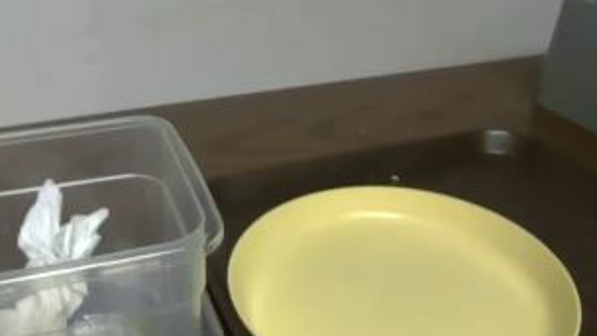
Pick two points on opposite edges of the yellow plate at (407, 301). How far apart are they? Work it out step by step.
Real size: about 18.0 cm
Edges: (230, 273), (579, 331)
Size in pixels = sqrt((579 - 230)^2 + (331 - 273)^2) = 354 px
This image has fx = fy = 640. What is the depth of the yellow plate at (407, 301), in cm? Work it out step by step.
Distance = focal length * real size / size in pixels = 640 * 18.0 / 354 = 32.5 cm
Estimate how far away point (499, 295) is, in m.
0.357
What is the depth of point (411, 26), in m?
0.638
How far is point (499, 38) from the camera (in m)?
0.672
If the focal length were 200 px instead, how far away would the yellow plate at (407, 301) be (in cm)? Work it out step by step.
Distance = focal length * real size / size in pixels = 200 * 18.0 / 354 = 10.2 cm
